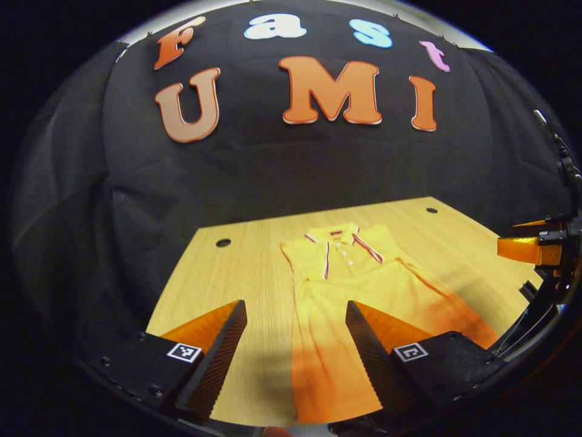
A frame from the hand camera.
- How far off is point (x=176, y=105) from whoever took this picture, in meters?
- 0.496 meters.
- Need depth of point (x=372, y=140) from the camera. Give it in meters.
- 0.607 meters.
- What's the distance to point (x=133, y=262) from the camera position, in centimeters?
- 60.8 centimeters.
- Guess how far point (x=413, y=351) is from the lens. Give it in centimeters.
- 5.4 centimeters.
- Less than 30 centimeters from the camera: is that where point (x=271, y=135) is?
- No.
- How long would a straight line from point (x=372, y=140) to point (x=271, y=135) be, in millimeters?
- 365 millimeters.
